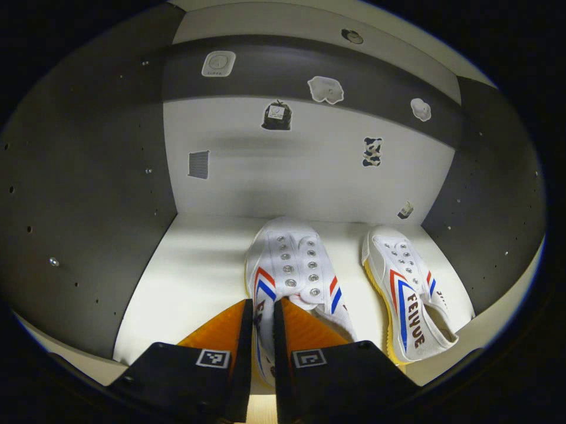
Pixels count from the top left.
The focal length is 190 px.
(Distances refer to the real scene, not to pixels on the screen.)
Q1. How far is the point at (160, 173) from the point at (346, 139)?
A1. 10.3 in

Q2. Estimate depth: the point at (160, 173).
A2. 8.3 in

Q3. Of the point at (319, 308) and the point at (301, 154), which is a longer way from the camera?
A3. The point at (301, 154)

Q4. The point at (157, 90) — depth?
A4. 5.7 in

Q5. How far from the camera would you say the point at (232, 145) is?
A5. 9.0 in

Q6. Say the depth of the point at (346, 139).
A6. 9.3 in

